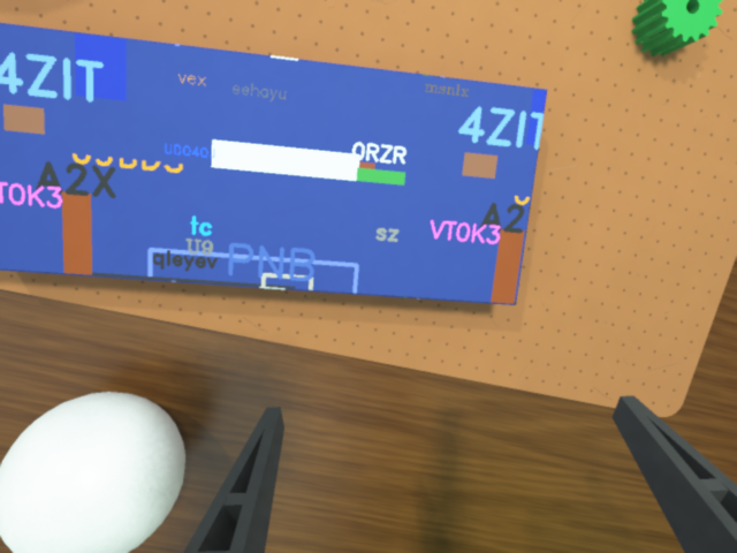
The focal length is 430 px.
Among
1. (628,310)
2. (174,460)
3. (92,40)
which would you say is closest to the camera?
(92,40)

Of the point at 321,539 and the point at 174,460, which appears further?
the point at 321,539

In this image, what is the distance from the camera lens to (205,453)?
21.6cm

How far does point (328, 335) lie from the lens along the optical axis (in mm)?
209

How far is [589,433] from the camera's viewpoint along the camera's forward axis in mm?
234

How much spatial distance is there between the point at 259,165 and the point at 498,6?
0.129 metres

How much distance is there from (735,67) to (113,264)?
0.295 m

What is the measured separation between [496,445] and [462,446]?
0.063ft

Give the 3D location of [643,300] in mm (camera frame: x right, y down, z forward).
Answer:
(142, 12, 220)

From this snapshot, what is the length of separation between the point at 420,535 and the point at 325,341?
0.409 ft

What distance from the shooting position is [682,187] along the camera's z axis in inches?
8.35

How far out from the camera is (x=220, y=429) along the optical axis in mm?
215

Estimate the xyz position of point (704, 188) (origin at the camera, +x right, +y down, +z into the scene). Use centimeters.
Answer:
(16.8, -4.4, 21.3)

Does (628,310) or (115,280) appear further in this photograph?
(628,310)

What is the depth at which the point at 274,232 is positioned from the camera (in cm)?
17.2

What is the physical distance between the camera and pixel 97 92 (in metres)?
0.158

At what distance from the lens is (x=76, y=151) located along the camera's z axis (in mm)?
161

